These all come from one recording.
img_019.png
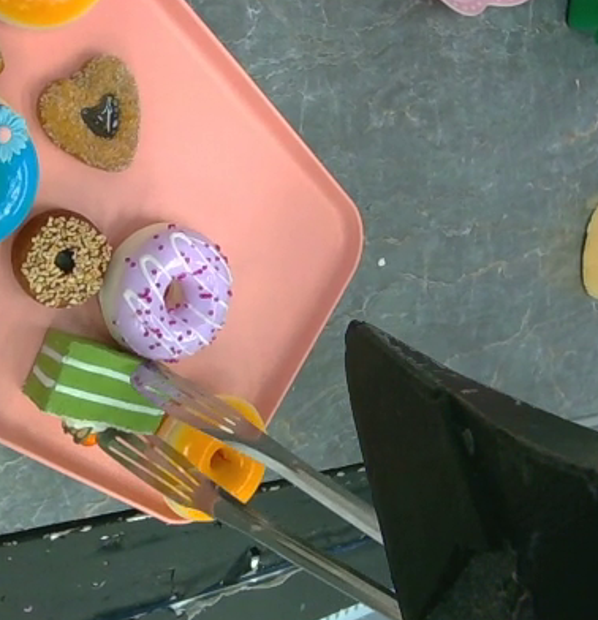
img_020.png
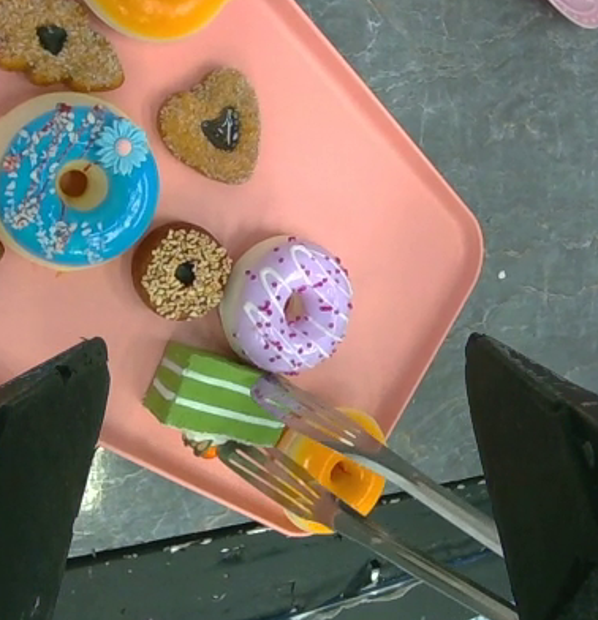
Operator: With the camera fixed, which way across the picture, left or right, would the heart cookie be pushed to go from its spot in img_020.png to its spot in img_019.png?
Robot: left
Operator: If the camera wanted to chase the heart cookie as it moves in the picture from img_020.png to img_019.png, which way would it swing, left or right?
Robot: left
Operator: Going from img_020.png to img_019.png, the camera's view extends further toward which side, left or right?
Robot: right
